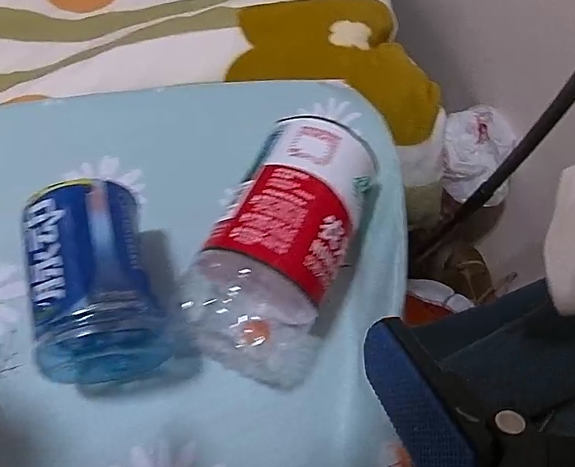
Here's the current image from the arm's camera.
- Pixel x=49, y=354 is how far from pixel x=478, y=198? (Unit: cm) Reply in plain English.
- The estimated distance from pixel x=49, y=354 to pixel x=478, y=198 is 45.2 centimeters.
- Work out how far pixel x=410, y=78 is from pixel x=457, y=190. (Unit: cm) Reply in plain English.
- Measured in 3D, the distance from pixel x=410, y=78 to pixel x=457, y=190 is 28.4 centimeters.
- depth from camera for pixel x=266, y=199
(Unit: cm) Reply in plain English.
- Measured from the camera, pixel x=266, y=199 is 21.3 centimeters away.
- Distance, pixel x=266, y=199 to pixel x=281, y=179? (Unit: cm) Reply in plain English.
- Straight-line distance, pixel x=266, y=199 to pixel x=281, y=179: 1.3 centimeters.
